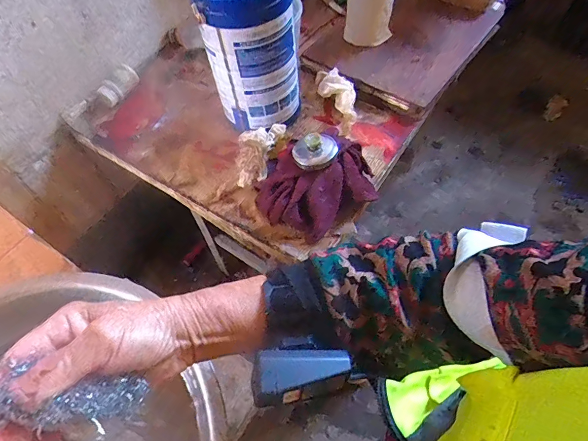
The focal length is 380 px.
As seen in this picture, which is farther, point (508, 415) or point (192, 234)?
point (192, 234)

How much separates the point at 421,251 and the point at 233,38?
0.354m

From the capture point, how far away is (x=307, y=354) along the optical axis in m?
0.269

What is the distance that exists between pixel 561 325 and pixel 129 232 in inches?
37.99

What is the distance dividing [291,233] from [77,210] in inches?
20.69

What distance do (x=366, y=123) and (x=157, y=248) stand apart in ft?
2.199

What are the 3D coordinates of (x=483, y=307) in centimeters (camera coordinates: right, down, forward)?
(12.7, 5.8, 25.1)

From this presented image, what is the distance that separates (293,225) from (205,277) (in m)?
0.616

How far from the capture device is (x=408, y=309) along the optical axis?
277 millimetres

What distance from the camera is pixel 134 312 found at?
0.251 metres

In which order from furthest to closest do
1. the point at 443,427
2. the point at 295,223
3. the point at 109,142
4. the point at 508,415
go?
the point at 109,142
the point at 295,223
the point at 443,427
the point at 508,415

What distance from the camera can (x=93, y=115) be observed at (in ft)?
2.165

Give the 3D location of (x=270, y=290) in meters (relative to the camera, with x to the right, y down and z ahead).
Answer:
(-0.017, 0.053, 0.282)

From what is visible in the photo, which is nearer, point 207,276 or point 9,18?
point 9,18

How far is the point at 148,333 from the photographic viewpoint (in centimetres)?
24.8

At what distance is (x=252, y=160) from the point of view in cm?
52.4

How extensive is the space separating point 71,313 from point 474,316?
0.275 meters

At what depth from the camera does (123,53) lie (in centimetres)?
67.9

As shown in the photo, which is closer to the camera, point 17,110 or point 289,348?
point 289,348

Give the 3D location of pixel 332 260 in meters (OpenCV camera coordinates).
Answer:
(0.030, 0.031, 0.293)

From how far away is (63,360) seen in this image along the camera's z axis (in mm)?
220

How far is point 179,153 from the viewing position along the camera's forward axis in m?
0.602

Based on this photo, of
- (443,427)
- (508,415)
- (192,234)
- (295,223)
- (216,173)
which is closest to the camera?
(508,415)
